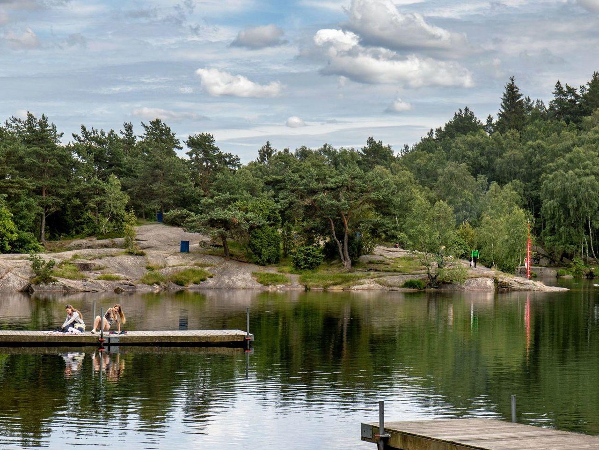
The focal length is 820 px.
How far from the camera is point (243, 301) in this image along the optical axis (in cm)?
6624

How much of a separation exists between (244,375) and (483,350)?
501 inches

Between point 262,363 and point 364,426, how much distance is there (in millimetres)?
14802

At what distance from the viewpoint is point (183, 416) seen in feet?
75.5

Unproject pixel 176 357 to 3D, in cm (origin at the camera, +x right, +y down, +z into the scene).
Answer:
(-517, 559, 3459)

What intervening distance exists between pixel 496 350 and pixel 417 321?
41.3 ft

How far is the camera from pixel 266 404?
2486 cm

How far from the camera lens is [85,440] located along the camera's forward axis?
20.1m

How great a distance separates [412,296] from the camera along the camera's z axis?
72.5 meters

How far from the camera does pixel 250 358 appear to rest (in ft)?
114

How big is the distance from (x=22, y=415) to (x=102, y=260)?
58531 millimetres

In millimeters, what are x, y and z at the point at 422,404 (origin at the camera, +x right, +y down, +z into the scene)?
(3729, 5426, 24657)

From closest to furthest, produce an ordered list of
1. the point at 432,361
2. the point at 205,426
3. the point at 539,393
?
1. the point at 205,426
2. the point at 539,393
3. the point at 432,361

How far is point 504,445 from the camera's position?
15.8m

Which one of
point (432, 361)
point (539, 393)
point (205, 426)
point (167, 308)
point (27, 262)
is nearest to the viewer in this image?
point (205, 426)

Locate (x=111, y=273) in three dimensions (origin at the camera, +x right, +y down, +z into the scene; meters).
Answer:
(-17.93, 4.58, 78.55)

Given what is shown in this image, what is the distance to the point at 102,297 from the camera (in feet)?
226

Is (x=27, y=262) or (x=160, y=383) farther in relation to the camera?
(x=27, y=262)

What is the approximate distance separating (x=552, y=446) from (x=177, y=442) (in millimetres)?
9065

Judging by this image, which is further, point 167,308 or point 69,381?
point 167,308

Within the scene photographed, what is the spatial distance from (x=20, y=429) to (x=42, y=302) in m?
43.4

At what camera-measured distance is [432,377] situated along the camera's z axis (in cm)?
2974

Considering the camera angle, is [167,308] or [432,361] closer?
[432,361]
